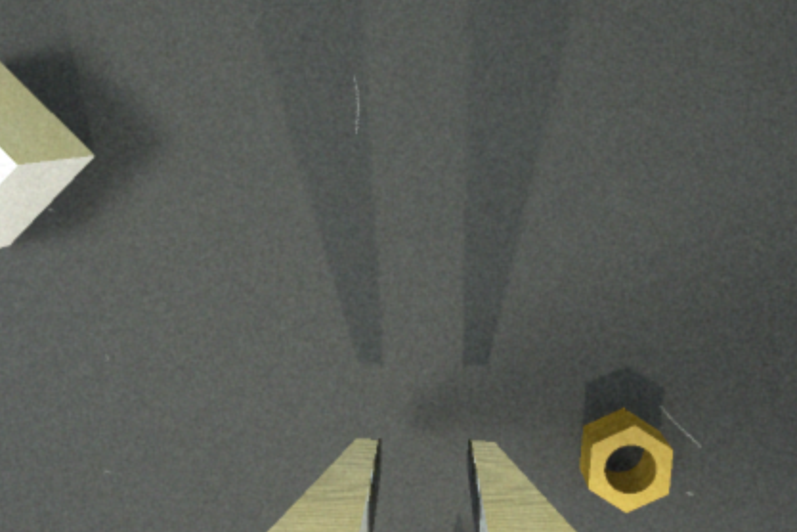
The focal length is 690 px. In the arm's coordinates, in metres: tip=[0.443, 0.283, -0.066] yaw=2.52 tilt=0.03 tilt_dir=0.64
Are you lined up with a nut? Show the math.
Nut: at (633, 479)
Where the gripper would land: (425, 422)
Gap right in the image ≈ 0.053 m
Gap up in the image ≈ -0.012 m
Image right, in the arm's axes = (cos(yaw), sin(yaw)) = (cos(2.52), sin(2.52)) = (-0.813, 0.582)
Image up, in the arm's axes = (-sin(yaw), cos(yaw)) = (-0.582, -0.813)
Move = gap right × image right + gap up × image up = 0.053 × (-0.813, 0.582) + (-0.012) × (-0.582, -0.813) = (-0.036, 0.041) m
Goal = tip + move = (0.443, 0.283) + (-0.036, 0.041) = (0.407, 0.324) m
Distance to move = √((-0.036)² + 0.041²) = 0.055 m
Lined up (within 0.02 m)? 0.055 ≥ 0.02, so no
